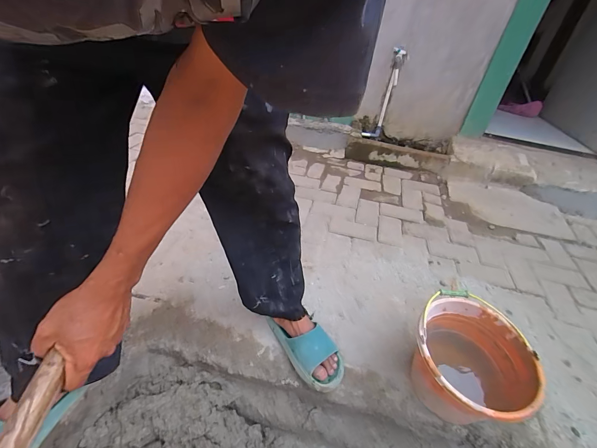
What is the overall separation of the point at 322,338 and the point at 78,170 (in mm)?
683

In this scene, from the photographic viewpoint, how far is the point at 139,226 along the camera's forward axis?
33.5 centimetres

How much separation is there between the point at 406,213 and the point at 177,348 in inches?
47.32

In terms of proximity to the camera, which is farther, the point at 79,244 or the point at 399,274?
the point at 399,274

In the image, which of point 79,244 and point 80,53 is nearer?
point 80,53

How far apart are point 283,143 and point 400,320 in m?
0.718

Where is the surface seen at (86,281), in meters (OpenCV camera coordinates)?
(-0.242, 0.066, 0.353)

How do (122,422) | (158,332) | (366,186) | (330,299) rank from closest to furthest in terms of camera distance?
(122,422) → (158,332) → (330,299) → (366,186)

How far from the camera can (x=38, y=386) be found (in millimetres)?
335

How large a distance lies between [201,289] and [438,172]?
1552 mm

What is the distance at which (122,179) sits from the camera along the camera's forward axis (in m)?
0.568

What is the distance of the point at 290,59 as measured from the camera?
236mm

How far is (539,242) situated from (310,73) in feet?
5.622

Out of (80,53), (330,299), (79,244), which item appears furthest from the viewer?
(330,299)

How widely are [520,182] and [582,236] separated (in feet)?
1.371

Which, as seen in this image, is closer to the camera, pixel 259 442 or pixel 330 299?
pixel 259 442

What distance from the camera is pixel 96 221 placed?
1.763ft

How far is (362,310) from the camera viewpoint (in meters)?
1.030

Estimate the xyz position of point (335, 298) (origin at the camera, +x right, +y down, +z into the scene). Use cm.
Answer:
(12.5, 25.6, 105.8)

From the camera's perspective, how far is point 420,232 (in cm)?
143.4

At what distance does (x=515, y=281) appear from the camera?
47.73 inches

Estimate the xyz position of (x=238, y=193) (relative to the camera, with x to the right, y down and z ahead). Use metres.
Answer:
(-0.126, -0.064, 0.645)

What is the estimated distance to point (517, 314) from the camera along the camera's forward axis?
1.071m
